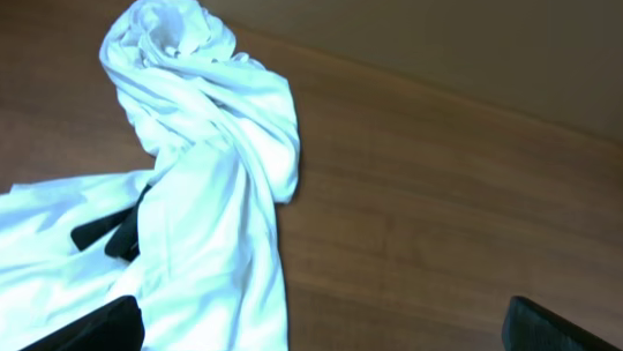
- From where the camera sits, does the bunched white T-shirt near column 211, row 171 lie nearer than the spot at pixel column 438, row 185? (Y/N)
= Y
